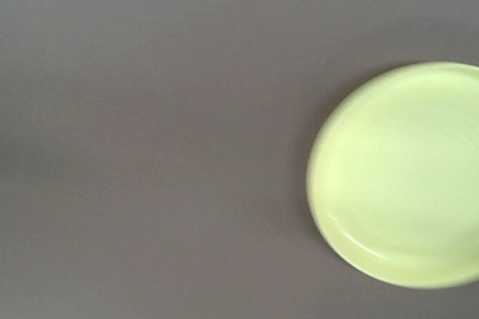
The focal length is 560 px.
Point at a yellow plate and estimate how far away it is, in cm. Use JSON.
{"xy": [436, 171], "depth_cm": 44.3}
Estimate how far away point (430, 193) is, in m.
0.449
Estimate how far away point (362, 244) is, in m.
0.472
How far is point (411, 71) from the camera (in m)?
0.414
